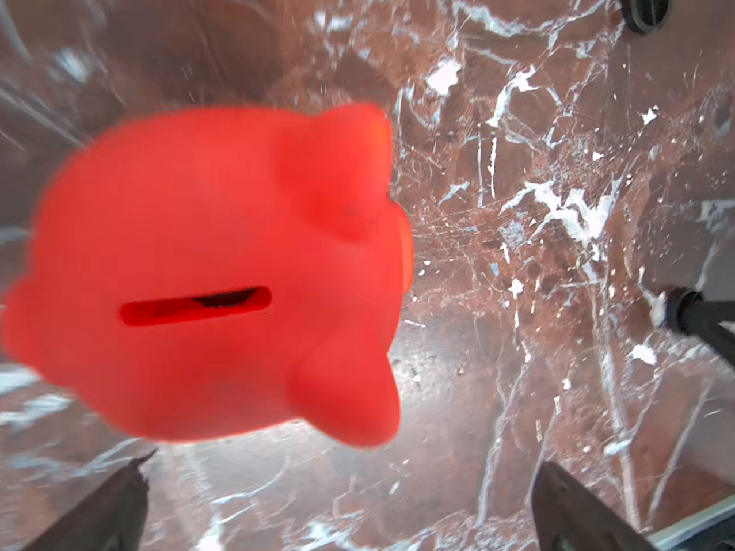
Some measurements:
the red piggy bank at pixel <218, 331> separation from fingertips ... 0.046 metres
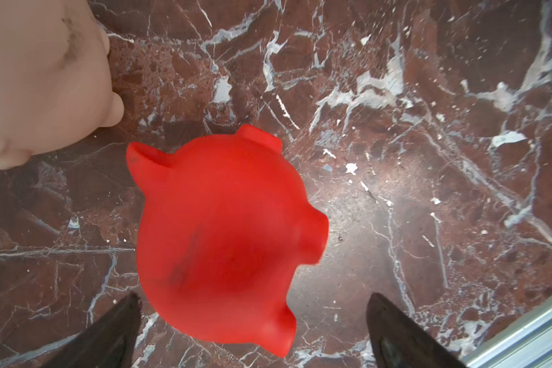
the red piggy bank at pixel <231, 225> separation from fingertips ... 0.033 metres
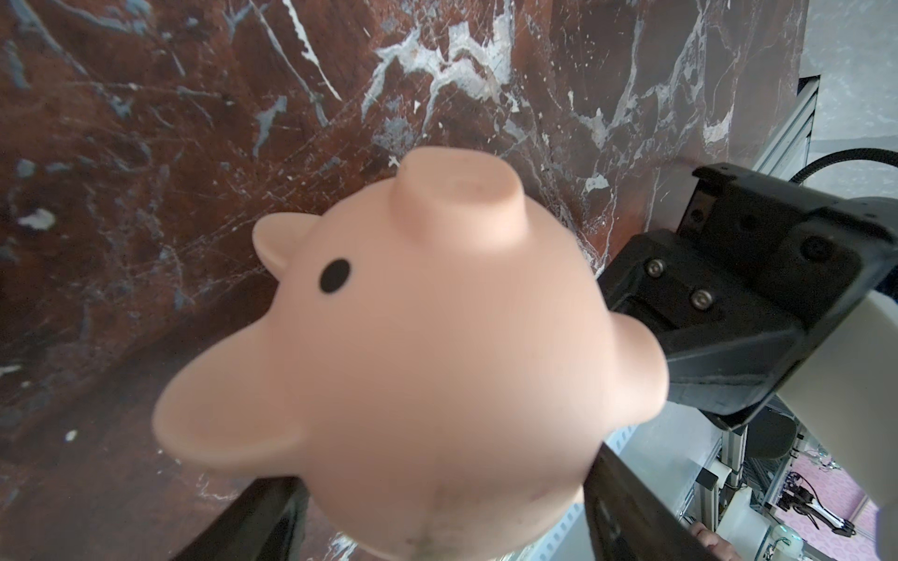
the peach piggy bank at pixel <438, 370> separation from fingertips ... 0.049 metres
